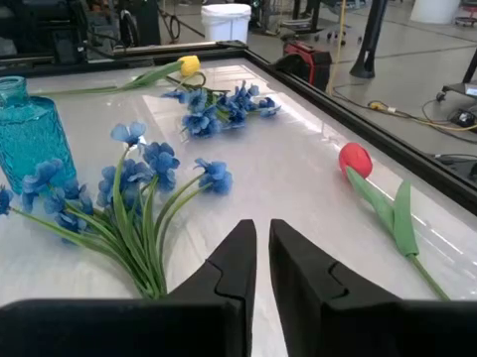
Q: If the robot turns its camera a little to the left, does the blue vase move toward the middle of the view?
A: yes
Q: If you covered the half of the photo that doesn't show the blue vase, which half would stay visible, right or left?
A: left
